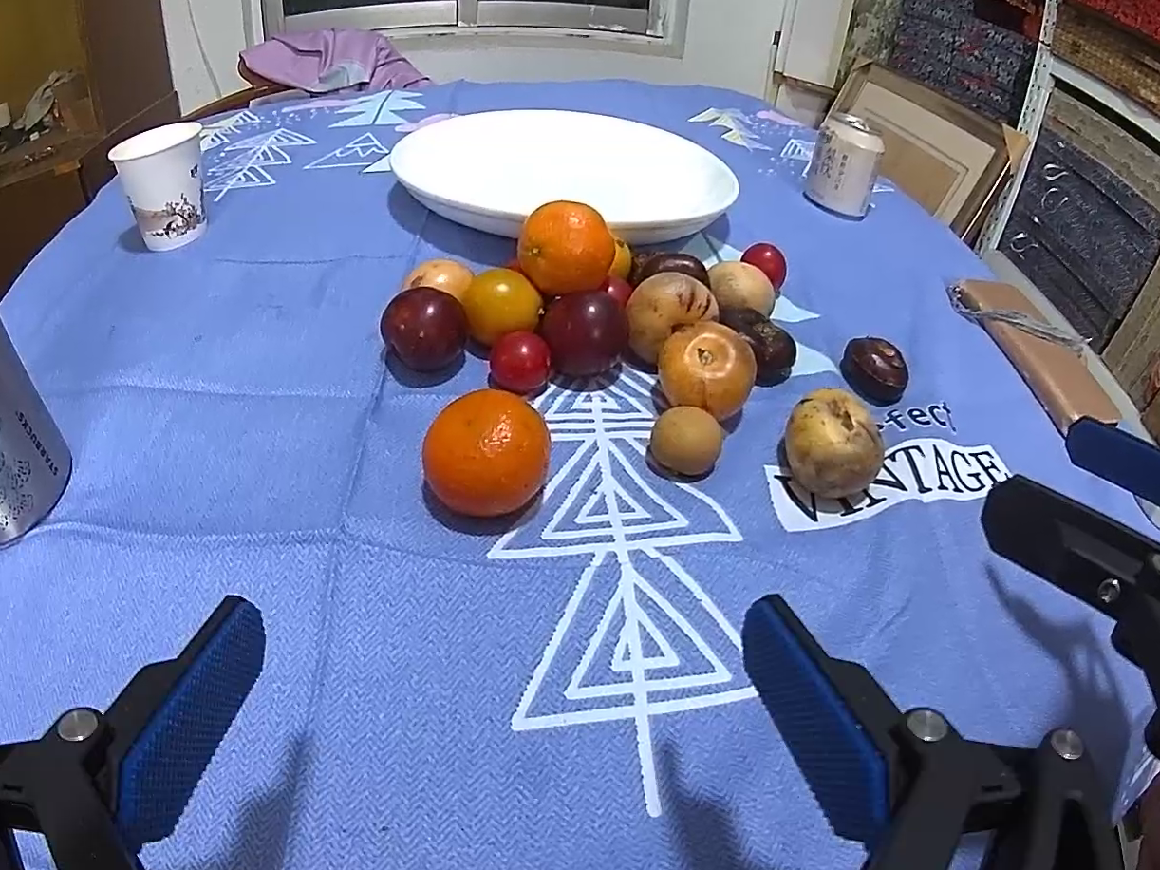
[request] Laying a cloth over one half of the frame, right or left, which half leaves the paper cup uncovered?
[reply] right
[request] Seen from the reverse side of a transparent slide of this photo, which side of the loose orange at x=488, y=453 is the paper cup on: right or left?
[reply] right
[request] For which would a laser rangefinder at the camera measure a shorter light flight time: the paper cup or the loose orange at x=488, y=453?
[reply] the loose orange
